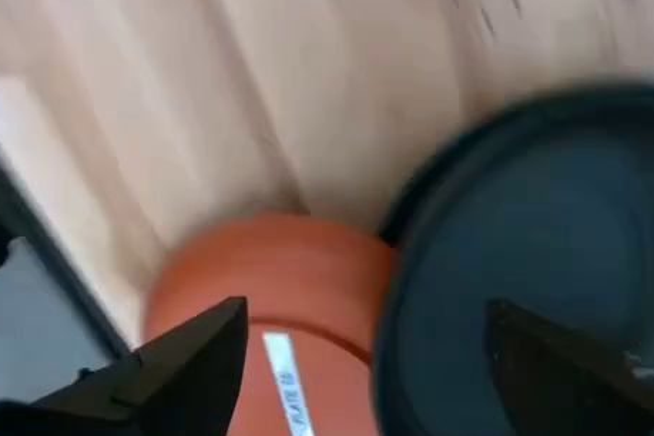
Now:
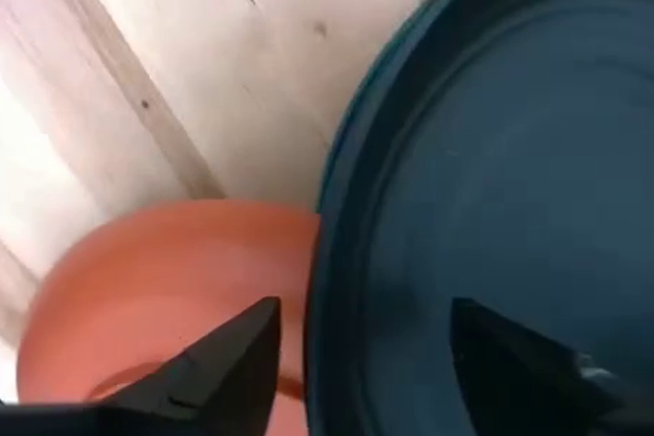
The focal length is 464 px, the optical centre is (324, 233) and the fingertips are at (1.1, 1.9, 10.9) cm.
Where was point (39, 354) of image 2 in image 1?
[165, 307]
